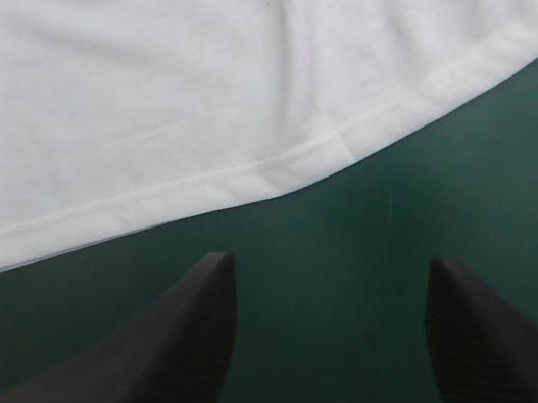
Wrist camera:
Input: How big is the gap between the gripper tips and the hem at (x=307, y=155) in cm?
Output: 13.6
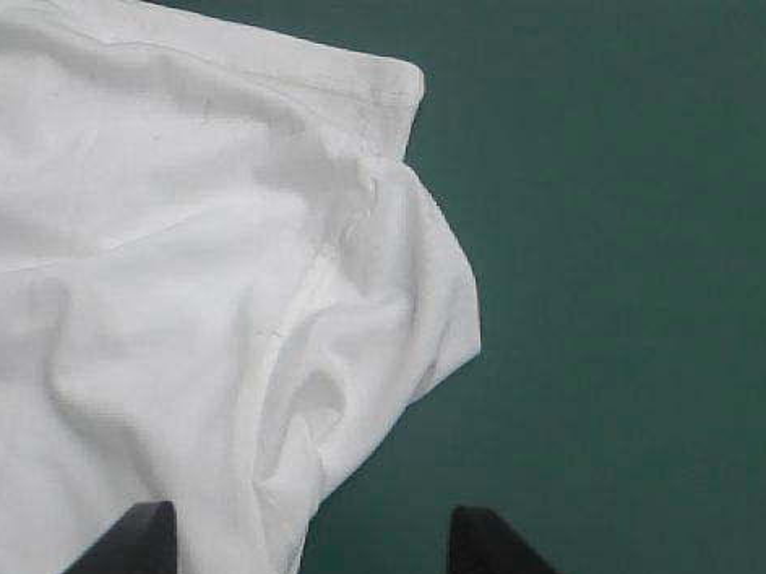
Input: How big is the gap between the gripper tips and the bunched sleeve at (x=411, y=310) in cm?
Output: 24.6
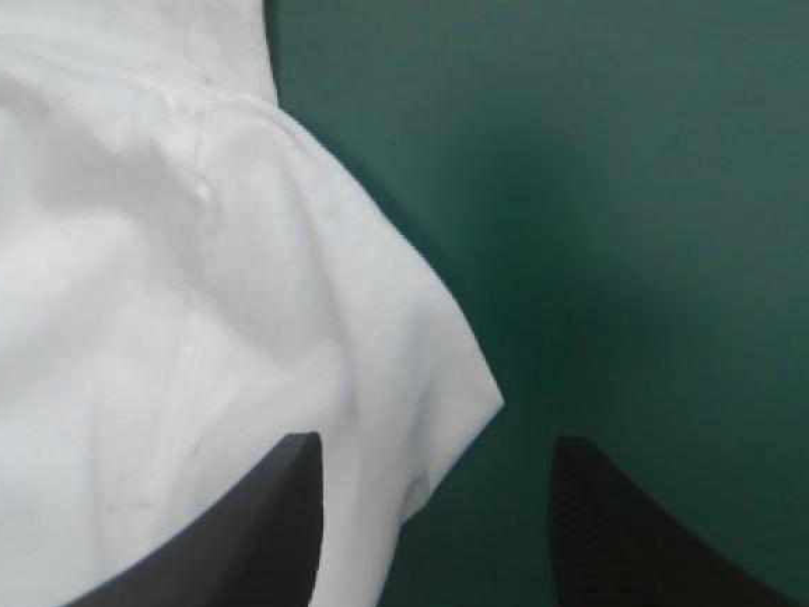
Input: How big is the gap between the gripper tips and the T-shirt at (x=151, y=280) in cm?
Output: 10.7
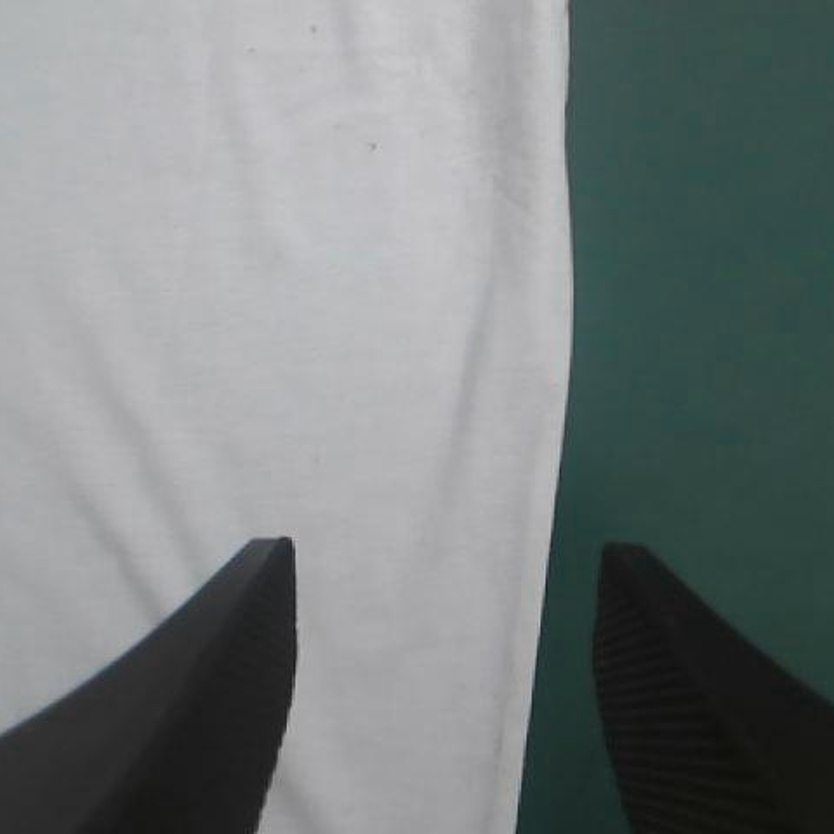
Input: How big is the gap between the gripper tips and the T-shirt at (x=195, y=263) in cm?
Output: 24.3
